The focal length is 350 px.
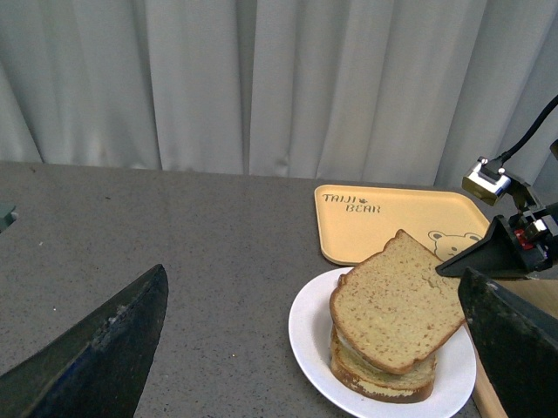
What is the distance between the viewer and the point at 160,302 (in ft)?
0.308

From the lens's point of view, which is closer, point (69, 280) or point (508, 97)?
point (69, 280)

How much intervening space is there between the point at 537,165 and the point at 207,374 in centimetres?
76.2

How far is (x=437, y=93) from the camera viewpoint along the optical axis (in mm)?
640

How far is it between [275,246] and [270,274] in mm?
65

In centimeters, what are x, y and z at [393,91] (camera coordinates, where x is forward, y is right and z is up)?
(64.2, 21.3, 22.7)

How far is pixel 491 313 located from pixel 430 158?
699 millimetres

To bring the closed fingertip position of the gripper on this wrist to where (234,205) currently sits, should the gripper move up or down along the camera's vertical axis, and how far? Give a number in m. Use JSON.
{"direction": "up", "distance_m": 0.034}

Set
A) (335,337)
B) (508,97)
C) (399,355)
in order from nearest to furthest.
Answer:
1. (399,355)
2. (335,337)
3. (508,97)

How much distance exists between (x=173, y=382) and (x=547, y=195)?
0.813 m

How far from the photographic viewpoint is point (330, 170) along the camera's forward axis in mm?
732

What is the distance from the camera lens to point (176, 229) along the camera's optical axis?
573 mm

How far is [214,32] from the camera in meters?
0.586

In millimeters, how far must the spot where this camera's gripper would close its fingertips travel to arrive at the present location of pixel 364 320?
277

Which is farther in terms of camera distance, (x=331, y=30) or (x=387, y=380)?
(x=331, y=30)

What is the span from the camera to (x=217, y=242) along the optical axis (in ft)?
1.803

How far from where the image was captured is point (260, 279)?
48.6 centimetres

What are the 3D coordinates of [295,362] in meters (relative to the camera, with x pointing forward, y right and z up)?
(0.377, 0.018, -0.162)

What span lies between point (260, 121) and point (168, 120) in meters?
0.182

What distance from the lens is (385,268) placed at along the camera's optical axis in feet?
1.261

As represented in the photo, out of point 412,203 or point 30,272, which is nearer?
point 30,272

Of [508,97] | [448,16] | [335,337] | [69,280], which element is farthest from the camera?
[508,97]

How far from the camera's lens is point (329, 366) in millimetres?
359

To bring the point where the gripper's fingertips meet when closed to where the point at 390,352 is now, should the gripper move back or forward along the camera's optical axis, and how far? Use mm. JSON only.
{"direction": "forward", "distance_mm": 222}

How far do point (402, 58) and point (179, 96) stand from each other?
411mm

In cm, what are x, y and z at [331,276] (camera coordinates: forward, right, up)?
(45.5, 6.9, -8.1)

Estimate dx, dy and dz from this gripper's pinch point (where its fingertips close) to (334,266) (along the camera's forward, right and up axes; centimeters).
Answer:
(41.6, 7.3, -5.9)
